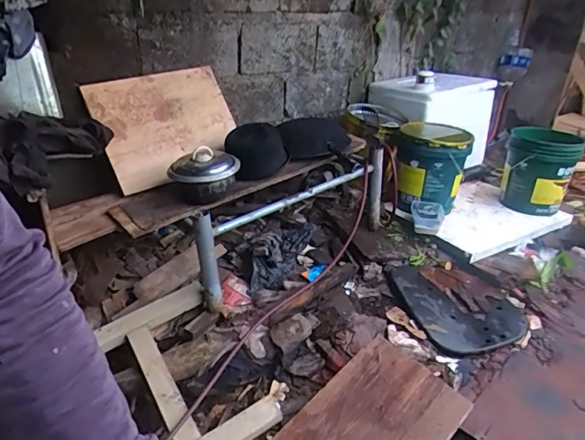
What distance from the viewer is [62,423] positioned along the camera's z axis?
0.904 ft

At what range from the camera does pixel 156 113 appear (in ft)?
5.30

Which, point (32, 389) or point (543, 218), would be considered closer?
point (32, 389)

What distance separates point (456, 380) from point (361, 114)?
48.02 inches

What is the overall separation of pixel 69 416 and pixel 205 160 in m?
1.14

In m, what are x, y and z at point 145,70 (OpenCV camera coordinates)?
(-0.535, -0.543, 1.617)

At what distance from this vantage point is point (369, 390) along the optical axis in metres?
1.18

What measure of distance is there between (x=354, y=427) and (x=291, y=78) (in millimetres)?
1529

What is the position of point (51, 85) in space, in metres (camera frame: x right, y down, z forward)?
(-0.664, -0.370, 1.221)

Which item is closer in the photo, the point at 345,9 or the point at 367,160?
the point at 367,160

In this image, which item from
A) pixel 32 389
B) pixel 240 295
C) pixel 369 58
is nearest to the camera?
pixel 32 389

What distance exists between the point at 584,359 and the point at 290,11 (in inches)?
65.66

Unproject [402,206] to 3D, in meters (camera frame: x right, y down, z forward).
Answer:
(0.477, -0.058, 1.934)

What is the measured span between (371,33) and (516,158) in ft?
3.08

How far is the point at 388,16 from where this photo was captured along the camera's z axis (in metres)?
2.20

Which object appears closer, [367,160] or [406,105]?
[367,160]

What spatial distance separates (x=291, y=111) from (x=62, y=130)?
3.826 feet

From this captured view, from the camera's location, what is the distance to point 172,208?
1.37 meters

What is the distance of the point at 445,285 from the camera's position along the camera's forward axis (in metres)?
1.60

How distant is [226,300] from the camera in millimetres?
1504

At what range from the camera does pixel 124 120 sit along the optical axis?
60.22 inches

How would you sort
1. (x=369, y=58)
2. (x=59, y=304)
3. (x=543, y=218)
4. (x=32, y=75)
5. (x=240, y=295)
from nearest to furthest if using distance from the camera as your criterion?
1. (x=59, y=304)
2. (x=32, y=75)
3. (x=240, y=295)
4. (x=543, y=218)
5. (x=369, y=58)

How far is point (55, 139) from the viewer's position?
1.15 meters
